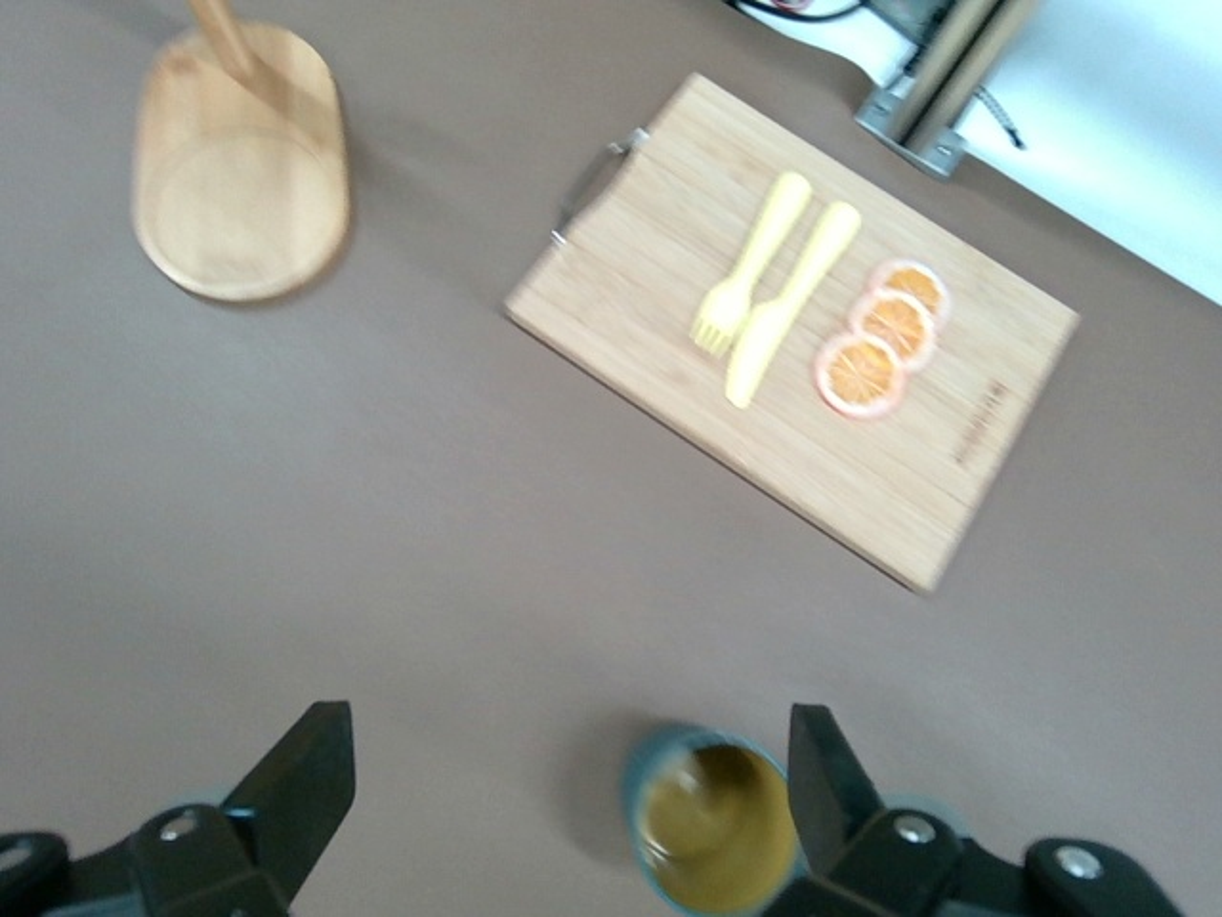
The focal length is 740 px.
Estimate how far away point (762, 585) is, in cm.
47.2
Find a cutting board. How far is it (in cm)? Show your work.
Pixel: (898, 482)
Edge pixels: (604, 193), (1002, 456)
Apparent size = √((1002 − 604)² + (456 − 193)²) = 477 px
True size ≈ 32.6 cm
Depth = focal length × true size / apparent size = 740 × 32.6 / 477 = 50.6 cm
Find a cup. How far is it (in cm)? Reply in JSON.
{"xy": [707, 793], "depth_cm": 42.9}
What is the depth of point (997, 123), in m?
0.58
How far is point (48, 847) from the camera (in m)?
0.10
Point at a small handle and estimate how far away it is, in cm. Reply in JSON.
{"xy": [787, 199], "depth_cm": 51.9}
